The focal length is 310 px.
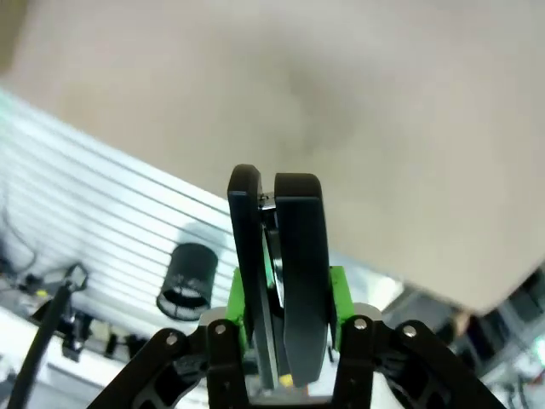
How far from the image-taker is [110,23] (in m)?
0.182

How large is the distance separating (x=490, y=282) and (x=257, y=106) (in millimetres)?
388

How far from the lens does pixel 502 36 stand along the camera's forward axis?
184 millimetres

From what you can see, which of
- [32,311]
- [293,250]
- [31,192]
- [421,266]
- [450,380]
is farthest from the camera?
[32,311]

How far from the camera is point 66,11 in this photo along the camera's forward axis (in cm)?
17.1

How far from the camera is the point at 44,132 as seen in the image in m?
0.363

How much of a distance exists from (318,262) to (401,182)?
0.180 metres

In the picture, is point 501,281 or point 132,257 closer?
point 501,281

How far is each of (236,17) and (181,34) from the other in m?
0.041

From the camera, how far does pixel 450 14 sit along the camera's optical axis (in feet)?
0.591

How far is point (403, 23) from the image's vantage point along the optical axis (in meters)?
0.189

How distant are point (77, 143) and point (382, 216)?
40.8cm

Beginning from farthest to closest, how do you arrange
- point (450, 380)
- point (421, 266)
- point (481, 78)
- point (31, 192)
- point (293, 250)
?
point (31, 192), point (421, 266), point (481, 78), point (293, 250), point (450, 380)

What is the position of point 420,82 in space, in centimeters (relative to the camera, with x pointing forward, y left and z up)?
(21.4, -11.9, 10.3)

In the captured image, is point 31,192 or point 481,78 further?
point 31,192

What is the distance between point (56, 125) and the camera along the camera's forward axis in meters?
0.360

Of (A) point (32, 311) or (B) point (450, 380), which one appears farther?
(A) point (32, 311)

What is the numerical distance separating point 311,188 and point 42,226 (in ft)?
1.798

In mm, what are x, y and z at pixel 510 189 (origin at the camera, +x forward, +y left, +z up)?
(270, -264, 24)

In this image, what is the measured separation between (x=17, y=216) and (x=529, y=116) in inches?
30.44

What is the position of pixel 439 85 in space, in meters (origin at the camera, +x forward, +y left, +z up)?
(0.214, -0.138, 0.103)

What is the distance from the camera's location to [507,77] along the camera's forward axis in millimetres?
204

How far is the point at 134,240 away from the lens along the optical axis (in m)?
0.470
